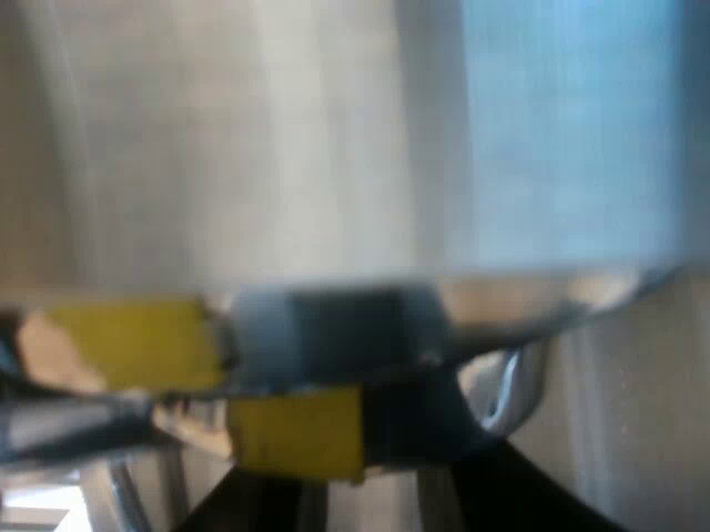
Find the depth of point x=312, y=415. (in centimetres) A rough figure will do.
9

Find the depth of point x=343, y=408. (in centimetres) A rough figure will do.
9

